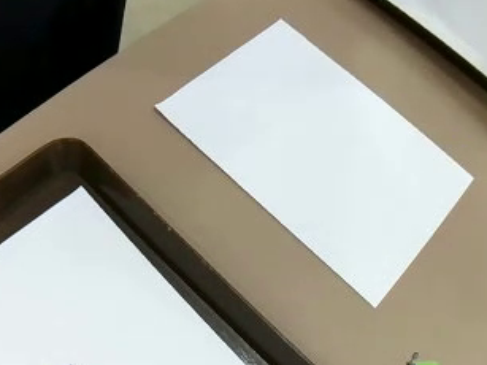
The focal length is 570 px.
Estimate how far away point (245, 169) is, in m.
0.565
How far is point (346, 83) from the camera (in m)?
0.639
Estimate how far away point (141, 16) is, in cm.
176.2
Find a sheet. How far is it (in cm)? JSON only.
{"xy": [351, 178], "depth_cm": 58.2}
